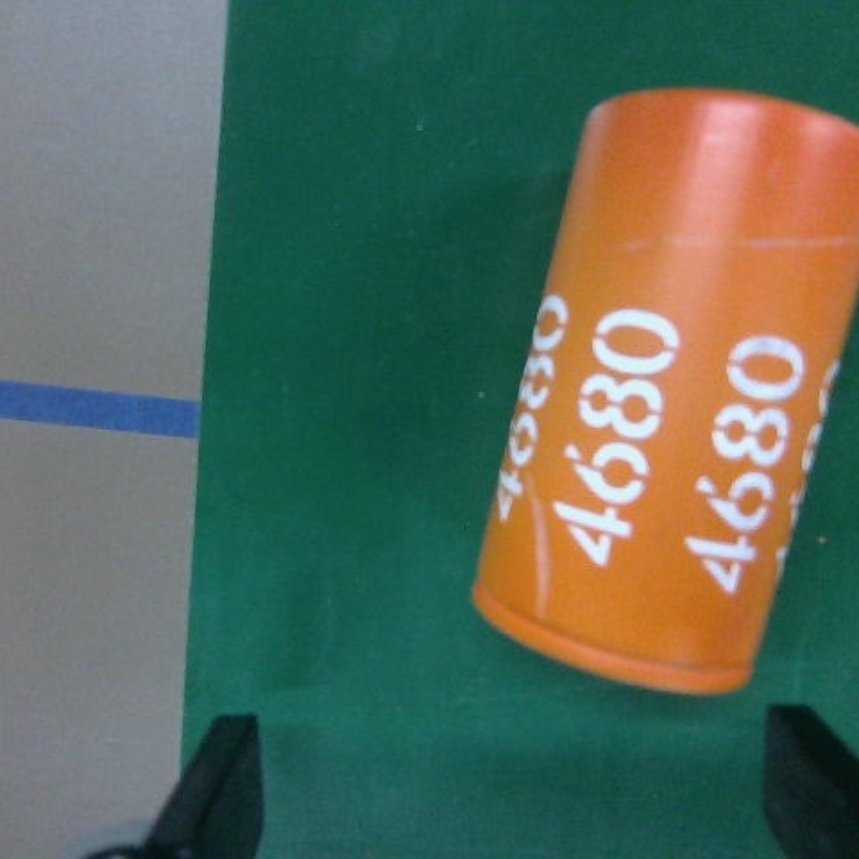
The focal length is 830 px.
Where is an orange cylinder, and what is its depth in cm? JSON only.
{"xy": [722, 210], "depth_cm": 11.9}
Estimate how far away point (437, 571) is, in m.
0.15
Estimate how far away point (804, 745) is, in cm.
12.9
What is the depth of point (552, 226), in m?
0.15
